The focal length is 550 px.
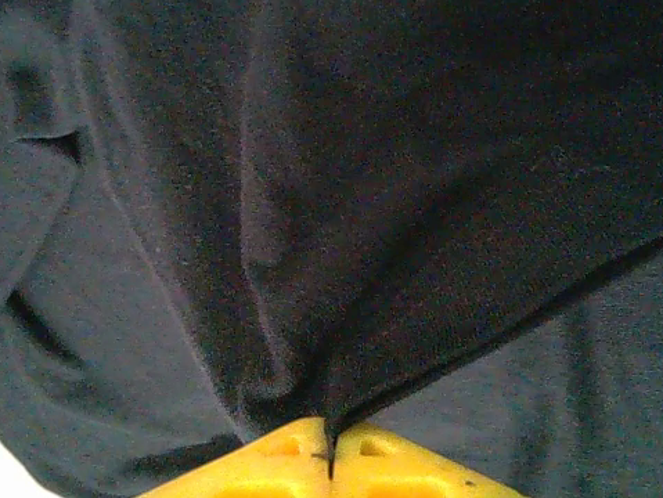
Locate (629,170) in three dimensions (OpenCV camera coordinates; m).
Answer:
(0.064, -0.017, 0.117)

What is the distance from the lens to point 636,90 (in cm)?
11.2

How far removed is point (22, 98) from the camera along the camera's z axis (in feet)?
0.665

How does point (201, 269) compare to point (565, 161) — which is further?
point (201, 269)

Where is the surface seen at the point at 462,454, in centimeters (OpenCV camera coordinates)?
(4.6, 7.2, 19.1)

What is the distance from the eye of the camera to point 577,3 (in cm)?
11.0

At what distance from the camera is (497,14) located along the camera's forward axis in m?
0.118

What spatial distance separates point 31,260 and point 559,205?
246 millimetres

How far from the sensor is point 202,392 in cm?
26.8

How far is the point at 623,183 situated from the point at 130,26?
14.2cm

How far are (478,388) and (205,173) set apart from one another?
4.44 inches

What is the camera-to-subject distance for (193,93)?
0.170 meters

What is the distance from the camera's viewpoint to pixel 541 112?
122 millimetres

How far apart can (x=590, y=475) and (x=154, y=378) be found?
0.205m

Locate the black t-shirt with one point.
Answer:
[440, 155]

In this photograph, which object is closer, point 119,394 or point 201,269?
point 201,269

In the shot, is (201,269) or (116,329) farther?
(116,329)

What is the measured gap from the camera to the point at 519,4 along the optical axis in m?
0.115
